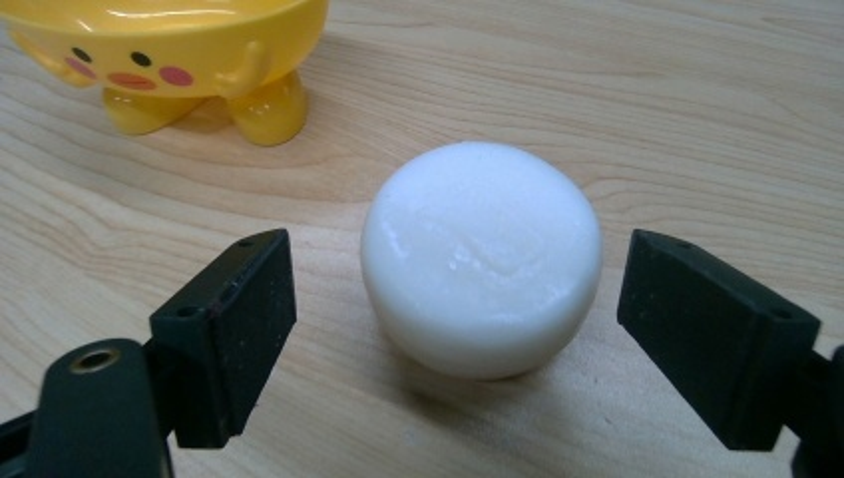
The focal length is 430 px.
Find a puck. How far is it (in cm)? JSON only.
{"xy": [482, 253], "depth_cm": 10.7}
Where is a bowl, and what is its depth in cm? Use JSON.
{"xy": [170, 44], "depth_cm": 13.2}
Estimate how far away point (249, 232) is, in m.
0.158
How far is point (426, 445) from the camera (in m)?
0.118
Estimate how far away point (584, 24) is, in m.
0.217
